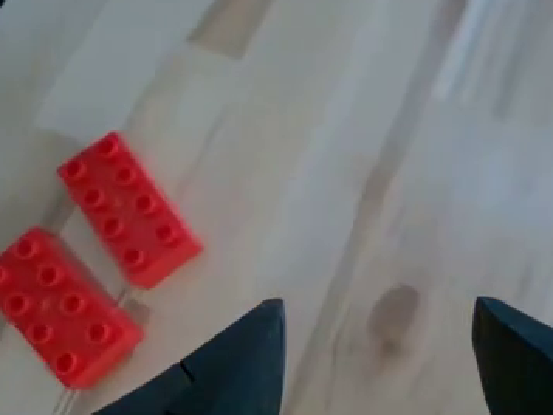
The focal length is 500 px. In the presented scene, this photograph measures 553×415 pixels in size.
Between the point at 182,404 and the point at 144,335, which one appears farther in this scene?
the point at 144,335

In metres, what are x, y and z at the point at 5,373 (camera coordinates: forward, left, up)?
(0.224, 0.115, -0.071)

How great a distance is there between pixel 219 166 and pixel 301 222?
4.8cm

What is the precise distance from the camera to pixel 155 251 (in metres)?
0.21

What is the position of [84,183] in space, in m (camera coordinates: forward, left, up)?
(0.227, 0.081, 0.010)

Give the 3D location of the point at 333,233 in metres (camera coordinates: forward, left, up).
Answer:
(0.223, -0.026, -0.012)

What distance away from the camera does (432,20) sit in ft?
0.83

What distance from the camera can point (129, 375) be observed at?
0.712ft

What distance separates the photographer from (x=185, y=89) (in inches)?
10.15

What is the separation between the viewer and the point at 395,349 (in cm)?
20.4

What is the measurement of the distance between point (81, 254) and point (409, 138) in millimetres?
159

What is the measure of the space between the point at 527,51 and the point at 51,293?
24.3 cm

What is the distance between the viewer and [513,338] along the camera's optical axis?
3.13 inches

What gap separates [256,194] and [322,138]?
1.62 inches

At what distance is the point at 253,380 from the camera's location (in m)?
0.08

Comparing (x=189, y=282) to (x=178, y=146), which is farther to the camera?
(x=178, y=146)

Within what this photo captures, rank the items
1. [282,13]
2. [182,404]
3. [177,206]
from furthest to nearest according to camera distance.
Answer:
[282,13] → [177,206] → [182,404]

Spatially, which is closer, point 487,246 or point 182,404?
point 182,404

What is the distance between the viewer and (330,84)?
24.8cm

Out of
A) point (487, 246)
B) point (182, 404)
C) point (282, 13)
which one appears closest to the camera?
point (182, 404)

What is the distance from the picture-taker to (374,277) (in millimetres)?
214

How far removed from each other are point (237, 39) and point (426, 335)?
0.564 feet
